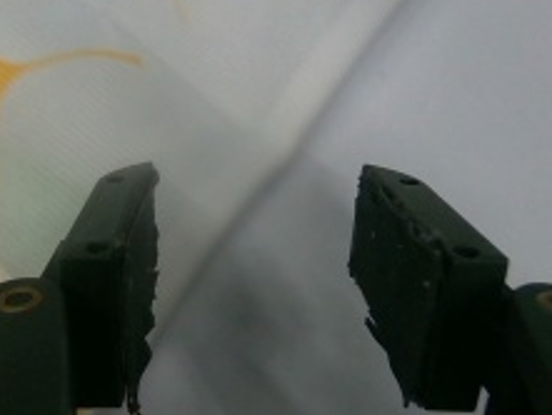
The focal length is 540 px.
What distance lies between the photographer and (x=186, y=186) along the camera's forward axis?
0.128 meters

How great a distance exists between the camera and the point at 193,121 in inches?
5.26

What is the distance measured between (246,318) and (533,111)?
0.099m

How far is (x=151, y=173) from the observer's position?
94 millimetres

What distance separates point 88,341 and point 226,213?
60 millimetres

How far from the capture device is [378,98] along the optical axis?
0.489ft

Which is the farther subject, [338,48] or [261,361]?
[338,48]

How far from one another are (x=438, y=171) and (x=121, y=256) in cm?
9.8

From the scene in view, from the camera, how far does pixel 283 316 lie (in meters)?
0.124

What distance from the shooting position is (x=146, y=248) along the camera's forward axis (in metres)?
0.085

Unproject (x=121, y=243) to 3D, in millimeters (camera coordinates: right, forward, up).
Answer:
(-21, 71, -5)

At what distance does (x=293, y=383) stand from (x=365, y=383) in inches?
0.64

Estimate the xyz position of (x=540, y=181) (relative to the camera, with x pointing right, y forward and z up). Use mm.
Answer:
(68, 151, 7)

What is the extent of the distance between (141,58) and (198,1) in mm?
25

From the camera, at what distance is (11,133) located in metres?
0.121

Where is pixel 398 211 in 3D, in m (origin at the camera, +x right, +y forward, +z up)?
(0.018, 0.087, 0.000)

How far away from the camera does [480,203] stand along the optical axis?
0.145 meters

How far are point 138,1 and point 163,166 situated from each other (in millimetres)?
50

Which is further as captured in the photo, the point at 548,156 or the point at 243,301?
the point at 548,156

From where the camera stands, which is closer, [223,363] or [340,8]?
[223,363]

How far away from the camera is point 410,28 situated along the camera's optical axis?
6.27 inches
